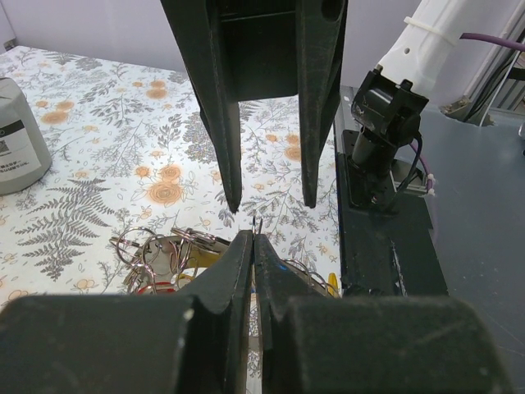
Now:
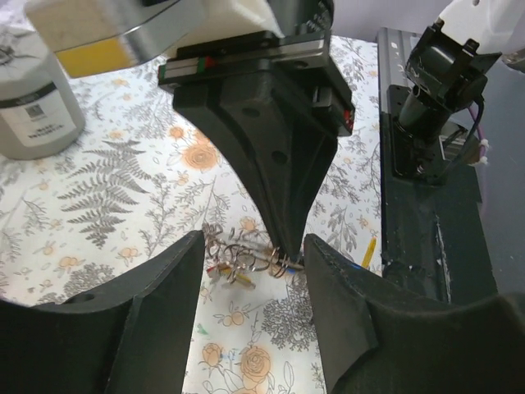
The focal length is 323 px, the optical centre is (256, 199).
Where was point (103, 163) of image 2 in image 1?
[66, 200]
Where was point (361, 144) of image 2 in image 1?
[319, 180]
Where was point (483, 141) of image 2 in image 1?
[429, 176]
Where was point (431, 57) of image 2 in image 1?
[373, 99]
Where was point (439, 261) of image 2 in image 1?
[397, 283]
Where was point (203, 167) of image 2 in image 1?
[167, 202]
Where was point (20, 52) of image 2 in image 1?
out of view
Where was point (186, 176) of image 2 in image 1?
[149, 211]
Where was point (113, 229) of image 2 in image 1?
[70, 261]
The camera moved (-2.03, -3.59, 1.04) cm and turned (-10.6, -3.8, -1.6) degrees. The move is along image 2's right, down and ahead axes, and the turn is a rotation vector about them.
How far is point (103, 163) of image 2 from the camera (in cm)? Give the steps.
Same point in image 1: (66, 200)
Lens distortion: small
Without the rotation = (66, 200) rotated by (10.6, 3.8, 1.6) degrees = (92, 136)
Shift in y = 136 - 163 = -27 px
Pixels from centre = 136 - 199 = -63 px
Depth = (focal length * move down - pixels from centre * move ahead) / shift = (323 * (-3.59) - (-63) * 1.04) / (-27) = (-1159.57 - (-65.52)) / (-27) = -1094.05 / (-27) = 40.5 cm
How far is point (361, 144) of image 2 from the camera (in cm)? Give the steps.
Same point in image 1: (319, 180)
Lens distortion: small
Without the rotation = (319, 180) rotated by (10.6, 3.8, 1.6) degrees = (345, 120)
Shift in y = 120 - 144 = -24 px
Pixels from centre = 120 - 199 = -79 px
Depth = (focal length * move down - pixels from centre * move ahead) / shift = (323 * (-3.59) - (-79) * 1.04) / (-24) = (-1159.57 - (-82.16)) / (-24) = -1077.41 / (-24) = 44.9 cm
